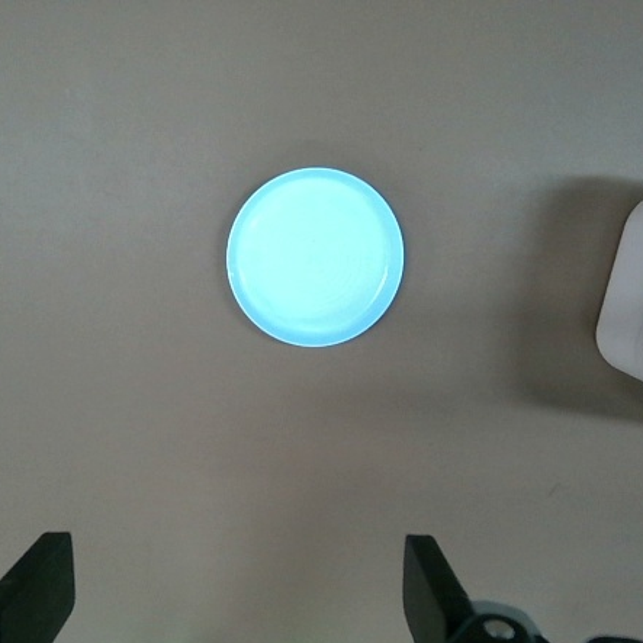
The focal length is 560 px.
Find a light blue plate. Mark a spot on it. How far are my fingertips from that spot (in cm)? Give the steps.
Where the fingertips would meet: at (237, 567), depth ≈ 16.4 cm
Light blue plate: at (315, 247), depth ≈ 60.2 cm
Forward = object depth - fingertip depth = 60.2 - 16.4 = 43.8 cm
Right of the fingertips ≈ 5.6 cm
Down from the fingertips ≈ -17.7 cm
Distance = √(forward² + right² + down²) = √(43.8² + 5.6² + (-17.7)²) = 47.6 cm
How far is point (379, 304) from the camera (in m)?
0.60
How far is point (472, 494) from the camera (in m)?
0.67
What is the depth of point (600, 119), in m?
0.58
